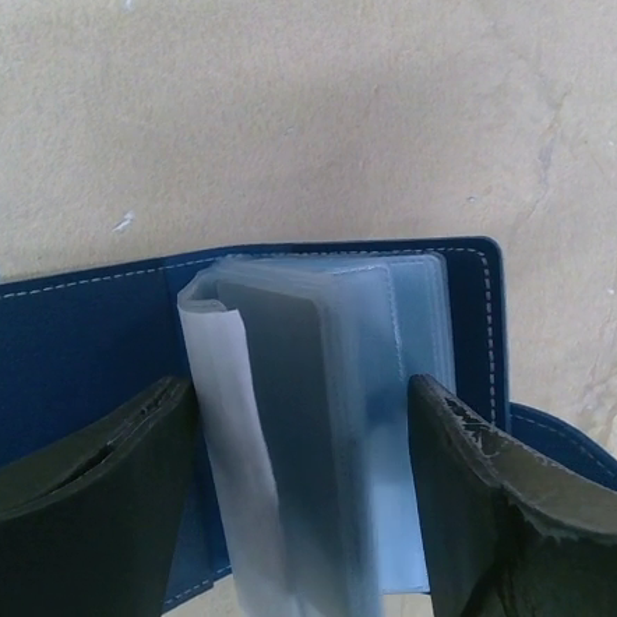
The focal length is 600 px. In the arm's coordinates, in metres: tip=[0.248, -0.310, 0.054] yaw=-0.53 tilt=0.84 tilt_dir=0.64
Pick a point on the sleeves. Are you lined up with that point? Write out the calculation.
Sleeves: pixel (298, 415)
Spot straight below the gripper: (300, 389)
Error right in the image ≈ -0.006 m
Error up in the image ≈ -0.001 m
Image right, in the arm's axes = (cos(yaw), sin(yaw)) = (cos(-0.53), sin(-0.53)) = (0.863, -0.506)
Image up, in the arm's axes = (-sin(yaw), cos(yaw)) = (0.506, 0.863)
Move = error right · image right + error up · image up = -0.006 · (0.863, -0.506) + (-0.001) · (0.506, 0.863) = (-0.006, 0.002) m
New position = tip + move = (0.248, -0.310) + (-0.006, 0.002) = (0.242, -0.308) m
Length of the move = √((-0.006)² + 0.002²) = 0.006 m
Lined up (within 0.02 m)? 0.006 < 0.02, so yes
